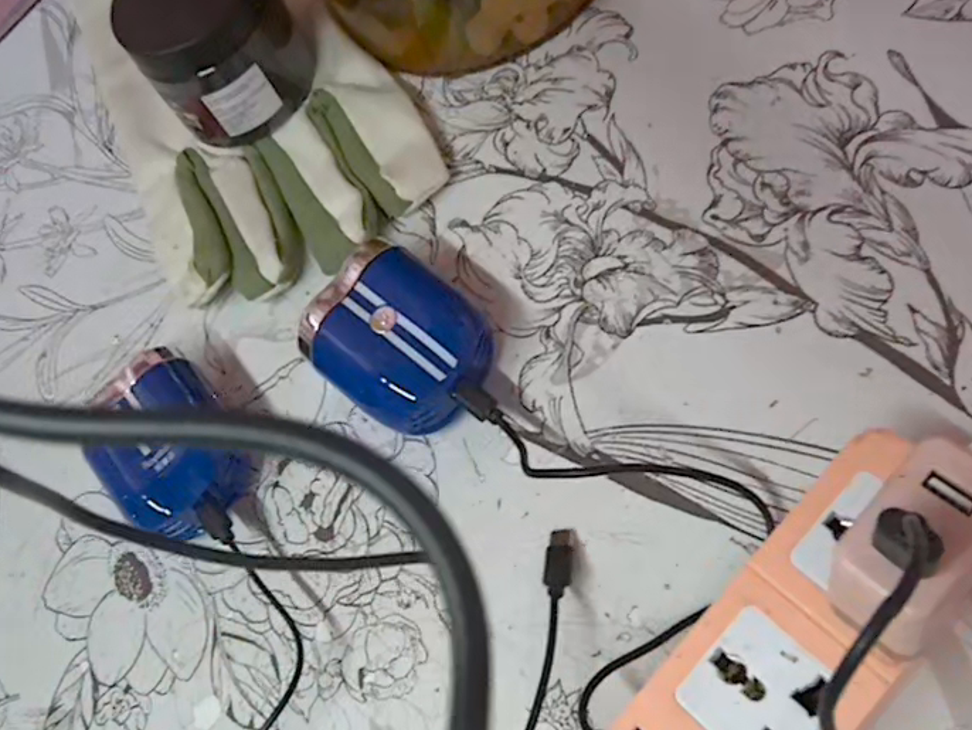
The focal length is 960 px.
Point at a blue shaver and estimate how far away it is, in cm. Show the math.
Position in the image: (396, 340)
Edges: (352, 401), (444, 281)
Size in pixels = √((444 - 352)² + (401 - 281)²) = 151 px
True size ≈ 5.3 cm
Depth = focal length × true size / size in pixels = 960 × 5.3 / 151 = 33.7 cm
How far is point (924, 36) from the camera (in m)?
0.355
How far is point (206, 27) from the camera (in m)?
0.388
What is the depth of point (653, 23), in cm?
40.0
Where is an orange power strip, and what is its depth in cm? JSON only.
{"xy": [729, 709], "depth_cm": 26.6}
